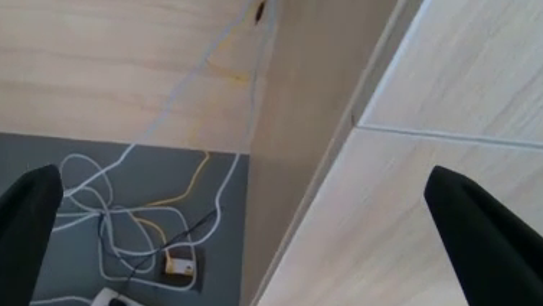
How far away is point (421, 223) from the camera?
1.604ft

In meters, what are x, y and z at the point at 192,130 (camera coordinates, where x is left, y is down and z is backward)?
(0.175, -0.048, -1.064)

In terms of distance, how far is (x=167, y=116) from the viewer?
3.377 feet

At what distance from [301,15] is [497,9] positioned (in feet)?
1.185

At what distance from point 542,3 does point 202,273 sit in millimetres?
848

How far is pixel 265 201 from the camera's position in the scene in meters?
0.757

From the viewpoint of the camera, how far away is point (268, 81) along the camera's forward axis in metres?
0.893

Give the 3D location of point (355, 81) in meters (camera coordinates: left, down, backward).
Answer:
(-0.056, -0.048, -0.347)

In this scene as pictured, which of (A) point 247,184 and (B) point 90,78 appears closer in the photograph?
(B) point 90,78

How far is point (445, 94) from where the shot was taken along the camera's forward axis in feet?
1.068

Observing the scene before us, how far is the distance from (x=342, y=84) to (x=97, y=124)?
0.803 m

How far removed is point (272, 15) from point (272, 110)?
16.3 cm

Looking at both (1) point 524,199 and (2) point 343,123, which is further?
(1) point 524,199

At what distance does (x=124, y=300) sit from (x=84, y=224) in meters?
0.195

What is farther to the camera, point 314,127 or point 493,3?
point 314,127

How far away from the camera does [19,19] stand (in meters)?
0.831

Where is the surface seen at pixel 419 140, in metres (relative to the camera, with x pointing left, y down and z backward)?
(-0.107, -0.008, -0.370)

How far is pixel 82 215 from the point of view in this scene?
1.007m

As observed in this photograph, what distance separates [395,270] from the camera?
601mm

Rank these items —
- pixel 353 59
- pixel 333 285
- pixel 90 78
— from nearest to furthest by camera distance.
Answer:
pixel 353 59 → pixel 333 285 → pixel 90 78

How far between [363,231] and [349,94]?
0.639 feet

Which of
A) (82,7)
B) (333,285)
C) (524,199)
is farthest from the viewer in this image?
(82,7)

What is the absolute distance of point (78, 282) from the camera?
0.940 meters
